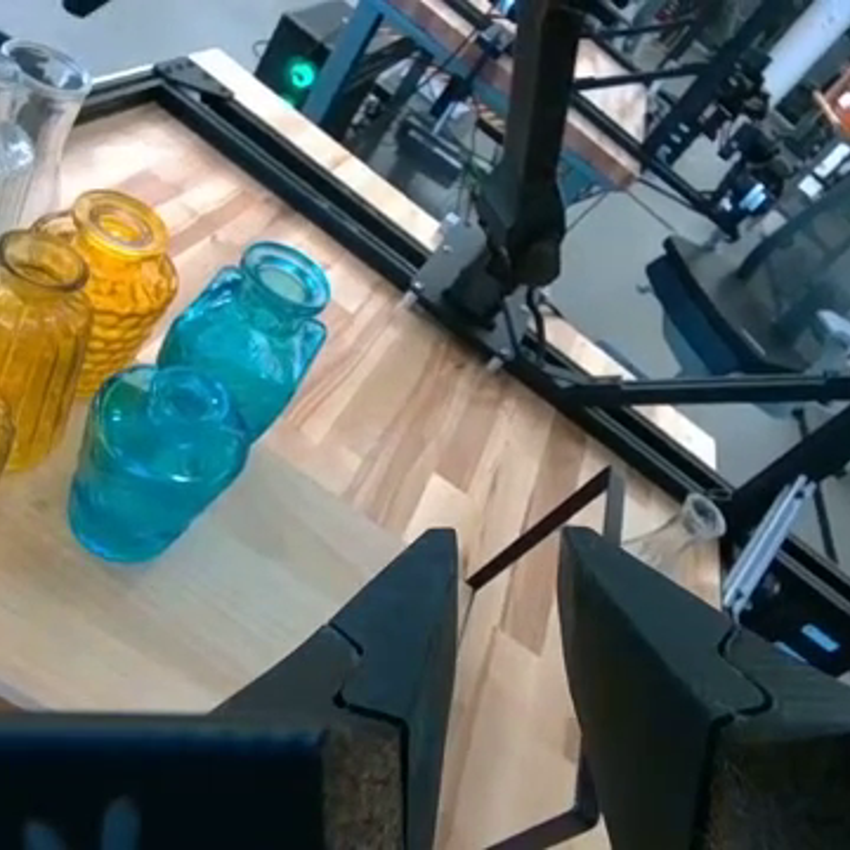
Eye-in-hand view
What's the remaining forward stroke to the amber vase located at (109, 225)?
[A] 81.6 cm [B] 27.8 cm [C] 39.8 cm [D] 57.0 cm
B
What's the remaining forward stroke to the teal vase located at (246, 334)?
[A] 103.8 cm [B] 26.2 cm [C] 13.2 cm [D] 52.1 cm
B
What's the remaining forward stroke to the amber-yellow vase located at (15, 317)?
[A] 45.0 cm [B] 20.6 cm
B
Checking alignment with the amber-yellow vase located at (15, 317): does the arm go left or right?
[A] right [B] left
B
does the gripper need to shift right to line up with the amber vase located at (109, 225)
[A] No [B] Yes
A
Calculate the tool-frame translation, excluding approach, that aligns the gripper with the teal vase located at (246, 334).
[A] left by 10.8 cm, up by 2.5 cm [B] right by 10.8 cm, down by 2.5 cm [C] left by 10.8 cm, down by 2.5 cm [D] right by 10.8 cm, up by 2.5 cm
C
